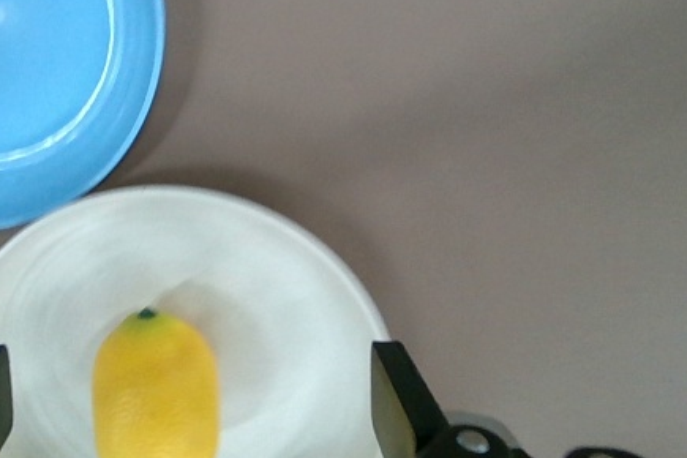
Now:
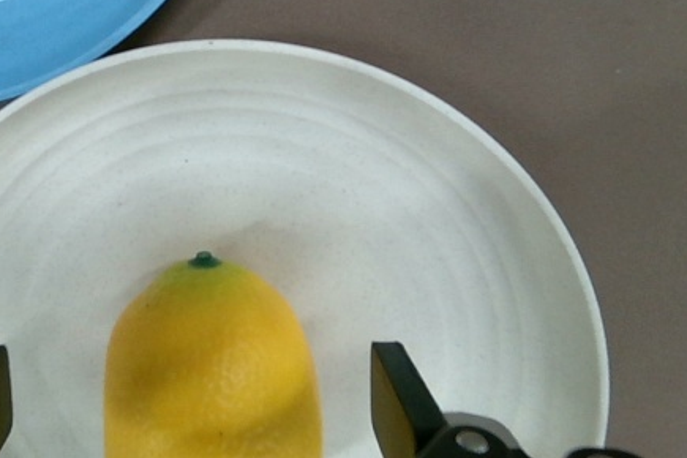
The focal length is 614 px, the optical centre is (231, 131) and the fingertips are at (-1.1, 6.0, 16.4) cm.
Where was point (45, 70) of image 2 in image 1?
[47, 201]
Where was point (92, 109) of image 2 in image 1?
[78, 221]
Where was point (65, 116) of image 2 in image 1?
[61, 226]
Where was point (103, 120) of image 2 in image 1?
[85, 225]
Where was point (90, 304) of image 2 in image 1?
[84, 332]
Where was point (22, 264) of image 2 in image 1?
[41, 311]
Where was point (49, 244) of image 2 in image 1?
[56, 297]
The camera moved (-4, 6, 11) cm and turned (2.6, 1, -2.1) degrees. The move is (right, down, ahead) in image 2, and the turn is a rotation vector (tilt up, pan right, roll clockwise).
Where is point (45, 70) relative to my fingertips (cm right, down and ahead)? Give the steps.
Match in image 1: (47, 201)
Lens distortion: small
With the camera's turn undone = (47, 201) rotated by (-2.6, -1, 2.1) degrees = (31, 223)
Shift in y = 223 - 70 = 153 px
Pixels from centre = 223 - 131 = 92 px
Depth = (focal length * move down - pixels from centre * move ahead) / shift = (614 * 6 - 92 * 11) / 153 = (3684 - 1012) / 153 = 2672 / 153 = 17.5 cm
Right of the camera = (x - centre x) * depth / focal length = (45 - 231) * 17.5 / 614 = -5.3 cm
Down from the camera = (y - centre y) * depth / focal length = (70 - 131) * 17.5 / 614 = -1.7 cm
From the fingertips = (right, down, depth) - fingertips = (-5.3, -1.7, 17.5) - (-1.1, 6.0, 16.4) = (-4.2, -7.7, 1.1) cm
Is that point where the fingertips would close? no
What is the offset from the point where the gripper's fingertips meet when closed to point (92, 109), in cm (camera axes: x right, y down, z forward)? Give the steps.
Match in image 1: (78, 221)
Lens distortion: small
With the camera's turn undone = (78, 221) rotated by (-2.6, -1, 2.1) degrees = (62, 244)
Shift in y = 244 - 109 = 135 px
Pixels from centre = 244 - 131 = 113 px
Depth = (focal length * move down - pixels from centre * move ahead) / shift = (614 * 6 - 113 * 11) / 135 = (3684 - 1243) / 135 = 2441 / 135 = 18.1 cm
Right of the camera = (x - centre x) * depth / focal length = (92 - 231) * 18.1 / 614 = -4.1 cm
Down from the camera = (y - centre y) * depth / focal length = (109 - 131) * 18.1 / 614 = -0.6 cm
From the fingertips = (right, down, depth) - fingertips = (-4.1, -0.6, 18.1) - (-1.1, 6.0, 16.4) = (-3.0, -6.6, 1.7) cm
Is that point where the fingertips would close? no
